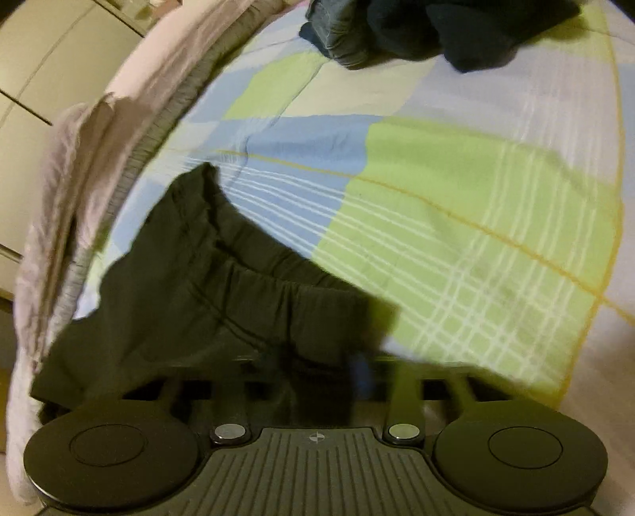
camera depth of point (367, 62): 10.6 inches.
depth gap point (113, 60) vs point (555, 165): 41.0 inches.
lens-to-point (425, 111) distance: 8.0 inches.
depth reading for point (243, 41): 22.3 inches.
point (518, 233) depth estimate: 5.4 inches.
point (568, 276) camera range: 4.4 inches.
